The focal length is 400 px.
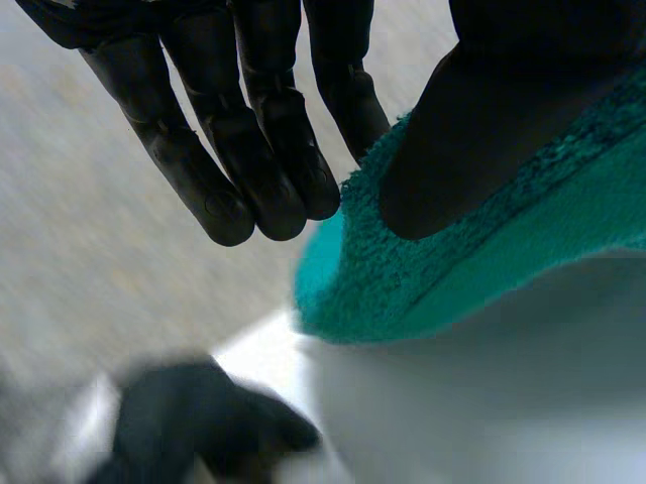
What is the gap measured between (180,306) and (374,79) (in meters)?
0.479

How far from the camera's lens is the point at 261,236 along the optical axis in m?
0.592

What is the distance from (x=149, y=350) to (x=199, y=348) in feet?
0.213

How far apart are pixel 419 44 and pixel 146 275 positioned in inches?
23.43

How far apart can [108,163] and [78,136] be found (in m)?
0.048

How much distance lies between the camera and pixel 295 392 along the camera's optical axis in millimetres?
333

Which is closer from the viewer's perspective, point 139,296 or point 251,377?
point 251,377

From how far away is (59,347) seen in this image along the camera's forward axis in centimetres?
49.9

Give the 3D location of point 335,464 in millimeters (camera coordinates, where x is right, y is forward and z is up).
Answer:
(7, 231, -129)

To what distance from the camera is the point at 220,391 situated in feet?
0.620

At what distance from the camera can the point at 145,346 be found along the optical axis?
536mm

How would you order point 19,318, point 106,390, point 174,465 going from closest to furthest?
point 174,465 < point 106,390 < point 19,318

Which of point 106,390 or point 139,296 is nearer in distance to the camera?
point 106,390

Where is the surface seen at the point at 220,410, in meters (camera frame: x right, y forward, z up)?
(-0.047, 0.180, -0.076)

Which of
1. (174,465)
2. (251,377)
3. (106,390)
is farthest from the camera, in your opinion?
(251,377)

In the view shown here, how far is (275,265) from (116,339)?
23.6cm

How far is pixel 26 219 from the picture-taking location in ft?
1.602

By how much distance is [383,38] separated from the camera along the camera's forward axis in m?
0.672

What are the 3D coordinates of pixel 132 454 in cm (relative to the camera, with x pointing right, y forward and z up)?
(-6.9, 14.1, -7.5)

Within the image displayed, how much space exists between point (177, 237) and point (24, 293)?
0.192 meters

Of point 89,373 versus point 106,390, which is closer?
point 106,390

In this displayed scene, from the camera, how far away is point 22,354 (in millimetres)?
485

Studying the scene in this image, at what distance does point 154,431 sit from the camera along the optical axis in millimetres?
153
